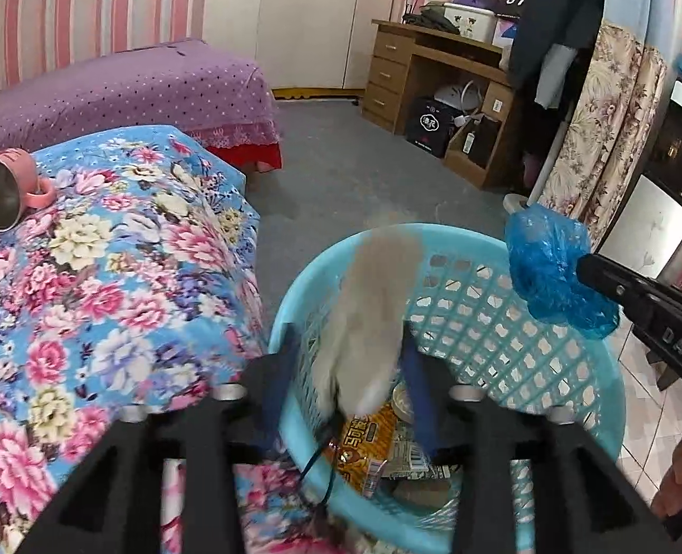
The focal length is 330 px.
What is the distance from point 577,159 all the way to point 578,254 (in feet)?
3.22

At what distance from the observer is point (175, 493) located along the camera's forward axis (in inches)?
4.12

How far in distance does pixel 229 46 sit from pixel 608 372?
2.49 meters

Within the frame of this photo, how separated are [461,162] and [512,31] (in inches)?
35.00

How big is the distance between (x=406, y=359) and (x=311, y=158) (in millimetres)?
1537

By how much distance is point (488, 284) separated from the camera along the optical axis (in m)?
0.28

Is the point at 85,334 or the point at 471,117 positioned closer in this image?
the point at 85,334

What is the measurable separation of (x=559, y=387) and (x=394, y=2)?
3.06 metres

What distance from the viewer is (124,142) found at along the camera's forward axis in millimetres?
309

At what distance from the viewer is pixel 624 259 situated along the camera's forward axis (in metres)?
1.11

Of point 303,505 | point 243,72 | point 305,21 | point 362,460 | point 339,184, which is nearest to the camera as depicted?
point 303,505

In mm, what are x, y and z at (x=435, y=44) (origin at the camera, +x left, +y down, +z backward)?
(-551, -1343, -1486)

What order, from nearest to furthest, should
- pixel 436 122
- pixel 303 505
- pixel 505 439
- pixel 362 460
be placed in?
pixel 505 439
pixel 303 505
pixel 362 460
pixel 436 122

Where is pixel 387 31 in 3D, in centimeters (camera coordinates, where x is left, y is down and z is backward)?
(-29.6, -156.6, -165.1)

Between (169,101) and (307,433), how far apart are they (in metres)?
0.98

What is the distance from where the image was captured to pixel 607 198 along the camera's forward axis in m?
0.83

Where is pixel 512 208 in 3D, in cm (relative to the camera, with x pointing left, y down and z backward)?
(-81.9, -31.7, -138.1)

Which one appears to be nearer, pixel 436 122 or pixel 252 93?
pixel 252 93

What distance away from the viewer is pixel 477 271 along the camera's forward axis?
0.28m

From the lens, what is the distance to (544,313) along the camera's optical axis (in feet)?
0.57

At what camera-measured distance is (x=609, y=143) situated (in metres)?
0.73

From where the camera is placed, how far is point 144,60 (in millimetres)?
1011

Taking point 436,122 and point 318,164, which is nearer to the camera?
point 318,164
